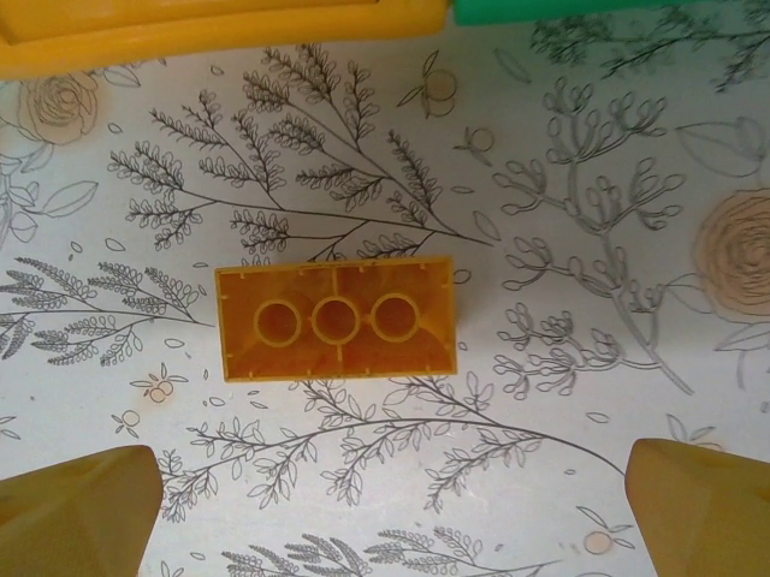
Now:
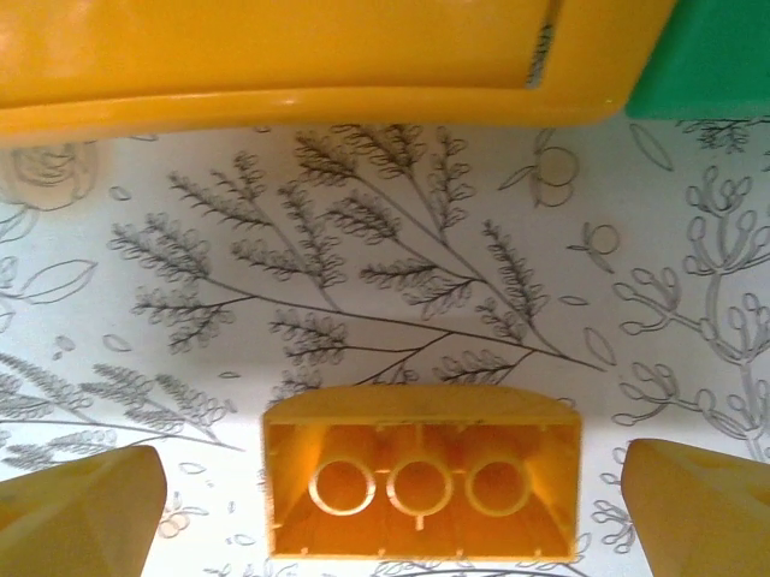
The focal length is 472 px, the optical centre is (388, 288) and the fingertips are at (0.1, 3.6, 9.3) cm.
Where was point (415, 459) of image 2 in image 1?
[331, 298]
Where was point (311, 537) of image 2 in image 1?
[255, 366]
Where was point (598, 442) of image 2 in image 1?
[492, 305]
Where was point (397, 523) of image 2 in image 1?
[322, 353]
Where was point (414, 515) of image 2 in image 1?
[334, 344]
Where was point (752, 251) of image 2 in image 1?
[599, 142]
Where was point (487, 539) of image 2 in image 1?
[389, 360]
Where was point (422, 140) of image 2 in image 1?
[337, 72]
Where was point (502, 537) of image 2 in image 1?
[400, 358]
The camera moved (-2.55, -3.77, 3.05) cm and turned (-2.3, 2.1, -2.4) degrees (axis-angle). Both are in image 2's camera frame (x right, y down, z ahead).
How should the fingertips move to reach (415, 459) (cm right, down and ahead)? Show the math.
Same point in image 1: (331, 298)
Lens distortion: small
With the camera's turn undone = (331, 298) rotated by (2.3, -2.1, 2.4) degrees = (313, 276)
Disparity in y = 276 − 459 = -183 px
Pixels from centre = 276 − 288 = -12 px
Depth = (focal length × move down − pixels from centre × move ahead) ÷ disparity = (472 × (-3.77) − (-12) × 3.05) ÷ (-183) = (-1779.44 − (-36.6)) ÷ (-183) = -1742.84 ÷ (-183) = 9.5 cm
Right of the camera = (x − centre x) × depth ÷ focal length = (415 − 388) × 9.5 ÷ 472 = 0.5 cm
Down from the camera = (y − centre y) × depth ÷ focal length = (459 − 288) × 9.5 ÷ 472 = 3.4 cm
From the fingertips = (right, down, depth) − fingertips = (0.5, 3.4, 9.5) − (0.1, 3.6, 9.3) = (0.4, -0.2, 0.2) cm
Is that point where the fingertips would close? yes
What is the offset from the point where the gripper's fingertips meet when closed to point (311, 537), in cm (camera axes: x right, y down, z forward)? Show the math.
Same point in image 1: (255, 366)
Lens distortion: small
With the camera's turn undone = (255, 366) rotated by (2.3, -2.1, 2.4) degrees = (234, 341)
Disparity in y = 341 − 537 = -196 px
Pixels from centre = 341 − 288 = 53 px
Depth = (focal length × move down − pixels from centre × move ahead) ÷ disparity = (472 × (-3.77) − 53 × 3.05) ÷ (-196) = (-1779.44 − 161.65) ÷ (-196) = -1941.09 ÷ (-196) = 9.9 cm
Right of the camera = (x − centre x) × depth ÷ focal length = (311 − 388) × 9.9 ÷ 472 = -1.6 cm
Down from the camera = (y − centre y) × depth ÷ focal length = (537 − 288) × 9.9 ÷ 472 = 5.2 cm
From the fingertips = (right, down, depth) − fingertips = (-1.6, 5.2, 9.9) − (0.1, 3.6, 9.3) = (-1.7, 1.6, 0.6) cm
Is that point where the fingertips would close? maybe
